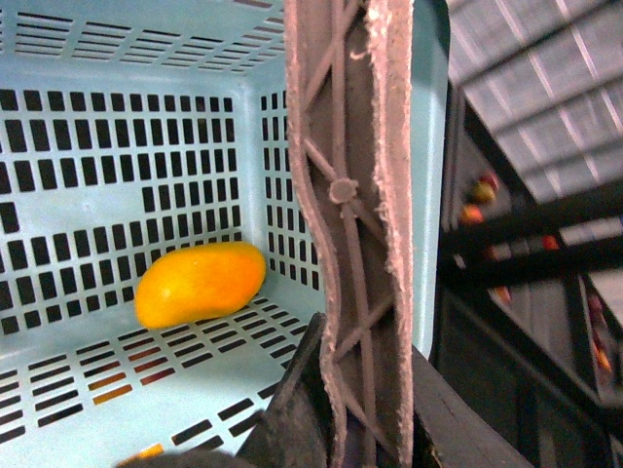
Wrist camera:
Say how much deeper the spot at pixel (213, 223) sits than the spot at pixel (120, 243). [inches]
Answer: 1.9
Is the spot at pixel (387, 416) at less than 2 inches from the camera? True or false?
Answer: false
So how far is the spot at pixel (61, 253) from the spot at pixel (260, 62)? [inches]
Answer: 8.0
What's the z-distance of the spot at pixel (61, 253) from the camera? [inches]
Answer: 11.1
